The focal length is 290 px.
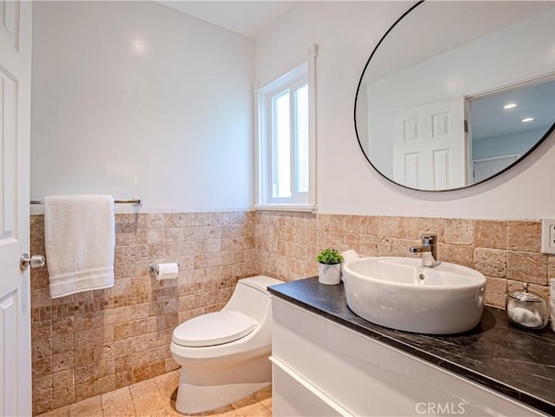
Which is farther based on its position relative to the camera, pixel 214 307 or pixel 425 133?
pixel 214 307

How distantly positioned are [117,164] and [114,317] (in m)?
0.92

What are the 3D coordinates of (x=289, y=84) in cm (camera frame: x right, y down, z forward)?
(8, -89, 209)

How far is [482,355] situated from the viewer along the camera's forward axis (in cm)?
73

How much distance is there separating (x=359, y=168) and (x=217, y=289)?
1314 millimetres

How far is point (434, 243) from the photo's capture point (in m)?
1.18

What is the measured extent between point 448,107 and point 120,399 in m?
2.23

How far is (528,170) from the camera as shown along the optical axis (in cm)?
96

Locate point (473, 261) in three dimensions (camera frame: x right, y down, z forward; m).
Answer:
(0.73, 0.20, 1.09)

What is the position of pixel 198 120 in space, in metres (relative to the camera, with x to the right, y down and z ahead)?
(-0.55, -0.61, 2.03)

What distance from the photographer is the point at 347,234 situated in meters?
1.54

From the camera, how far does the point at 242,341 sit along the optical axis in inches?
62.1

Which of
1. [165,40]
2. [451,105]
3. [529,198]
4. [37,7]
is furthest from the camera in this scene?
[165,40]

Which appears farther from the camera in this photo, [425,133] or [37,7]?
[37,7]

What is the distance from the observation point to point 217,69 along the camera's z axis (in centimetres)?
212

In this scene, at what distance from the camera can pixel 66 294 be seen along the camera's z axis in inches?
58.7

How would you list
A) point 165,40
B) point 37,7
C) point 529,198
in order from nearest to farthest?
point 529,198 < point 37,7 < point 165,40

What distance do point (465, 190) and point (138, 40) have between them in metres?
2.01

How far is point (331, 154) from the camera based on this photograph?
5.45ft

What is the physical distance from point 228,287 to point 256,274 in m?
0.23

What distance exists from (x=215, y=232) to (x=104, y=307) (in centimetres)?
80

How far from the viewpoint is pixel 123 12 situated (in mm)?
1770

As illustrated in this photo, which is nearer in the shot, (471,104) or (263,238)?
(471,104)
